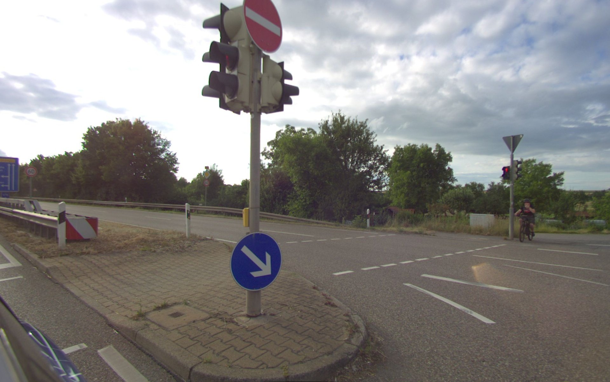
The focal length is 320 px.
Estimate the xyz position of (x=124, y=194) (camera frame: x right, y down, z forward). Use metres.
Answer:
(-24.63, 0.58, 44.46)

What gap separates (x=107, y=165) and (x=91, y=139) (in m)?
4.21

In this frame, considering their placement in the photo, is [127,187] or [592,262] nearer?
[592,262]

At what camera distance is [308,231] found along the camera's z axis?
15563 millimetres

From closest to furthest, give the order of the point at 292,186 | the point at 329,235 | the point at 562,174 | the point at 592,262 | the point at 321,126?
the point at 592,262 → the point at 329,235 → the point at 321,126 → the point at 292,186 → the point at 562,174

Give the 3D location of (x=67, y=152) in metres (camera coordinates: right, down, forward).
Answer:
(-44.98, -6.97, 61.30)

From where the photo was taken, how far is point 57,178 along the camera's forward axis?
66.7 meters

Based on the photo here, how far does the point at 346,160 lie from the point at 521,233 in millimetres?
9775

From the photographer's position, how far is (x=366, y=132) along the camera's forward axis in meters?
21.1

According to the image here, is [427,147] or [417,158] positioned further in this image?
[427,147]

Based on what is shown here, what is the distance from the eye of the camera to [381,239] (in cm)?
1273

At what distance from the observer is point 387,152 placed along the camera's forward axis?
65.2ft

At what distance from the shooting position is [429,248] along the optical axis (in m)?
10.2

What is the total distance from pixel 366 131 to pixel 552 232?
13.6 metres

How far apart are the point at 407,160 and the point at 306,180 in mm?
38135

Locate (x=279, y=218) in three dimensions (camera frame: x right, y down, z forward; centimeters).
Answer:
(-137, 180, 2040)

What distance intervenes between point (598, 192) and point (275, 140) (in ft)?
175

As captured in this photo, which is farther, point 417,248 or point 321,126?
point 321,126

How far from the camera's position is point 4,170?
30.6 m

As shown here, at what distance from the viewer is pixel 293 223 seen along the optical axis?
63.6 feet

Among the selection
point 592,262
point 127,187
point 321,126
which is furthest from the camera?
point 127,187

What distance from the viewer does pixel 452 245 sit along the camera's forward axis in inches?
455

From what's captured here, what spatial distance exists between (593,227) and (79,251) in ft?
97.7
